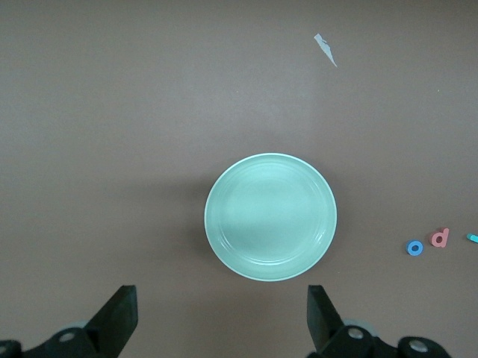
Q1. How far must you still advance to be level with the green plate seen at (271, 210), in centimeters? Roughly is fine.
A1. 29cm.

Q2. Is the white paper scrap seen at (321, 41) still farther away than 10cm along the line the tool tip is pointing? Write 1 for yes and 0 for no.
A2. 1

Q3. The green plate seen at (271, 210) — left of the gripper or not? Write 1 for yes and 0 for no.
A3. 0

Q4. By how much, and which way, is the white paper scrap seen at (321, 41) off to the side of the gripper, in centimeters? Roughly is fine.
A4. Right: 13cm.

